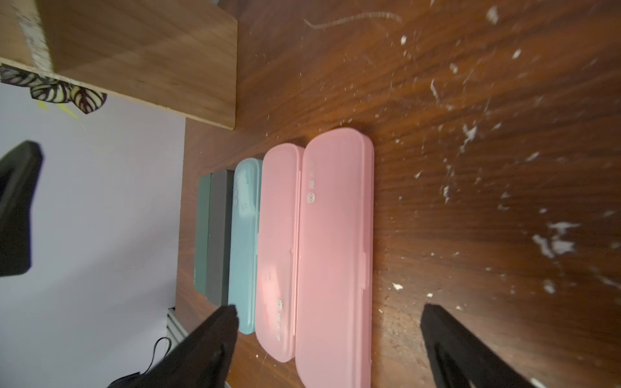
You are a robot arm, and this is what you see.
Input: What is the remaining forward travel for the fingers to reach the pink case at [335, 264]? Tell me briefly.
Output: About 79 mm, forward only.
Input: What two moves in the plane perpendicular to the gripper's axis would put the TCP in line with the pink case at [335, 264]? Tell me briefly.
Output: The gripper should go 11 mm right and 45 mm down.
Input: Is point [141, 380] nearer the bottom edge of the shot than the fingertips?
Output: Yes.
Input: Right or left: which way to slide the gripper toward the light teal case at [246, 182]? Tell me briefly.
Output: Left, as far as I can tell.
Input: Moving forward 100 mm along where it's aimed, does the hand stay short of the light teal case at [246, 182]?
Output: Yes
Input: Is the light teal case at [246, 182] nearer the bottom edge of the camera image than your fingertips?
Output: No.
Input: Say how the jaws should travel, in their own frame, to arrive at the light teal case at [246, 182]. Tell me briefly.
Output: Go 110 mm left, 36 mm down and 224 mm forward.
